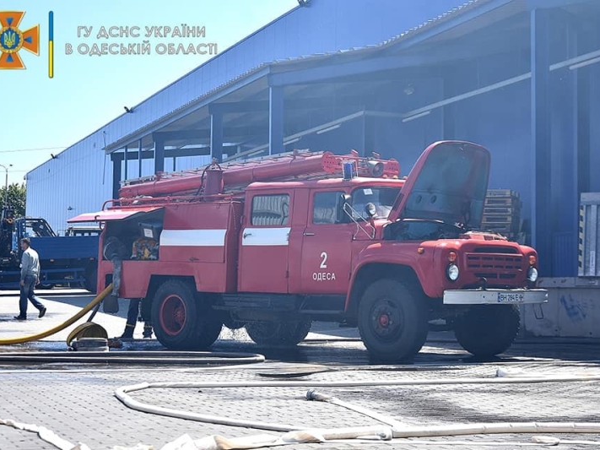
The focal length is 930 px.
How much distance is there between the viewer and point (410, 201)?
12.0 m

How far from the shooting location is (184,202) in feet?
47.8

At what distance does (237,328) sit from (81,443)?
9.07m

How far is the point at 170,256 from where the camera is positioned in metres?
14.4

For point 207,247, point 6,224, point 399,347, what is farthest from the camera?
point 6,224

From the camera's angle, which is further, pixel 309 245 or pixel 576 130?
pixel 576 130

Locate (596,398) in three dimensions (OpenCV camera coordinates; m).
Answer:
(2.57, 1.51, 8.07)

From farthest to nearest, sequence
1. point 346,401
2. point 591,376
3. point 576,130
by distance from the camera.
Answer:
point 576,130 → point 591,376 → point 346,401

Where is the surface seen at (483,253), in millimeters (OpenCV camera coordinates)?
(2268, 355, 11522)

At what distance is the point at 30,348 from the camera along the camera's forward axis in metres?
13.4

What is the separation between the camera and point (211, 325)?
46.0ft

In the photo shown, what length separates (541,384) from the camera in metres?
9.11

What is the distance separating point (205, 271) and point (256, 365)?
3015 millimetres

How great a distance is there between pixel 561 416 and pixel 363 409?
148 cm

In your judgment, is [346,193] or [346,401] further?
[346,193]

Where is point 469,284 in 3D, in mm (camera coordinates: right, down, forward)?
(2059, 717, 11297)

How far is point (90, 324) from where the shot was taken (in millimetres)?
13054

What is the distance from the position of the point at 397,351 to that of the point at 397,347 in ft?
0.18

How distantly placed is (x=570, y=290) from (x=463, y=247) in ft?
19.4

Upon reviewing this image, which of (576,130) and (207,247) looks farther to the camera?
(576,130)

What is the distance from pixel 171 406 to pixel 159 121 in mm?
31194

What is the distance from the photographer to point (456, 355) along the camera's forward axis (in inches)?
521

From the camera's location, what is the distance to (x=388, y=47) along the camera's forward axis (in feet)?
81.0
